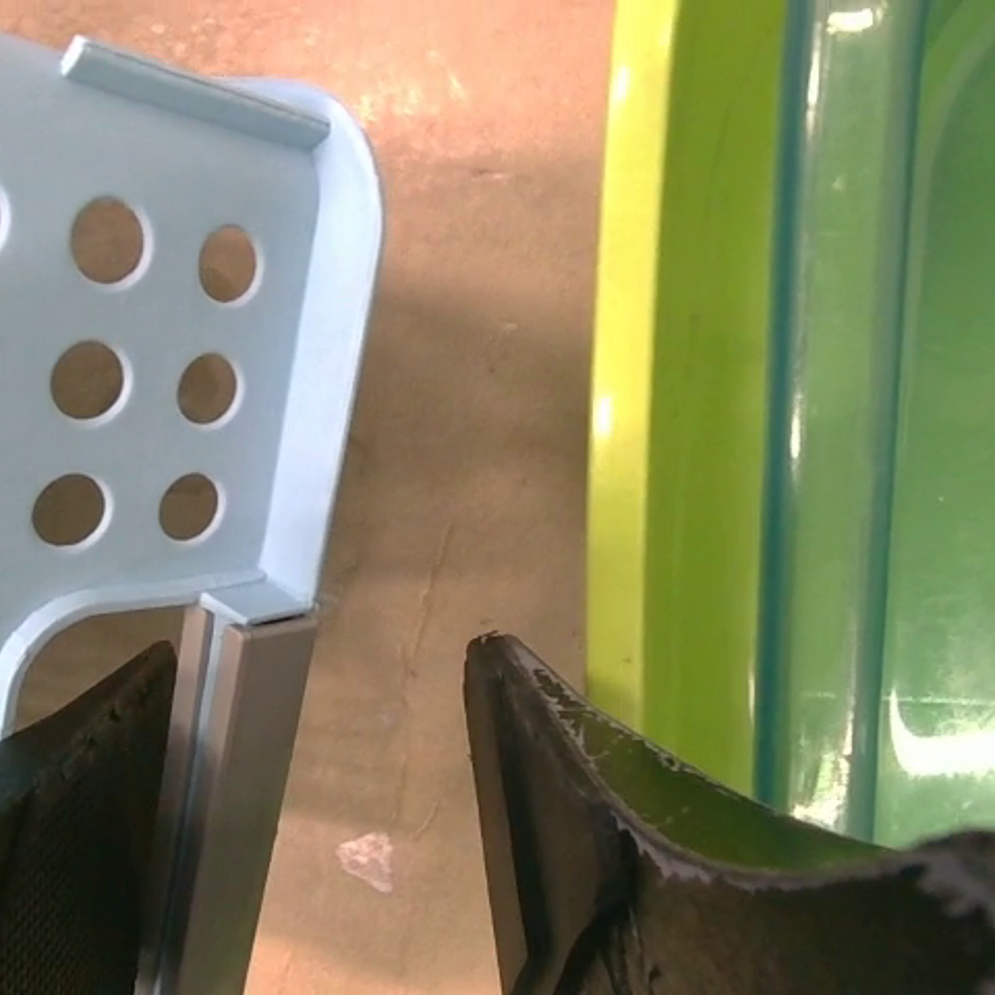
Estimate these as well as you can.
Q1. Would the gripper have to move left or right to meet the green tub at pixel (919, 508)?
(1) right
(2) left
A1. 1

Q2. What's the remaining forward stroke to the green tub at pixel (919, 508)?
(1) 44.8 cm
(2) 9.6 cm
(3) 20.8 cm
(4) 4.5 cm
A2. 4

